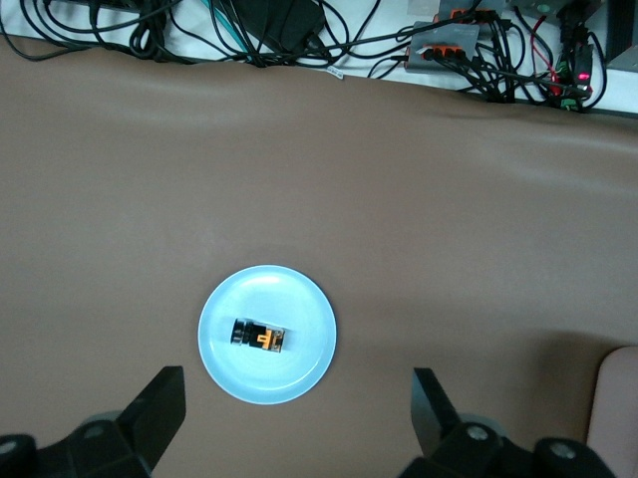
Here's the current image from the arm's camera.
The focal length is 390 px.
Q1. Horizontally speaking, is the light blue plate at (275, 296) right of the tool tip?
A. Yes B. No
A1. B.

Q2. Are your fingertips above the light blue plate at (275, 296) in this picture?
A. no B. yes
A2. A.

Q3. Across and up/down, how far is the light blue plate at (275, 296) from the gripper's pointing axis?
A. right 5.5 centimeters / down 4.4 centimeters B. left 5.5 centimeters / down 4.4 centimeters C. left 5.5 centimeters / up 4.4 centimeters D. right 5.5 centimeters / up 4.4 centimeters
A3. B.

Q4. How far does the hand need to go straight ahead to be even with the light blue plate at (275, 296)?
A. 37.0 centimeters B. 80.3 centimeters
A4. A.

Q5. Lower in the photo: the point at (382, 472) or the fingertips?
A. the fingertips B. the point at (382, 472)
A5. B.

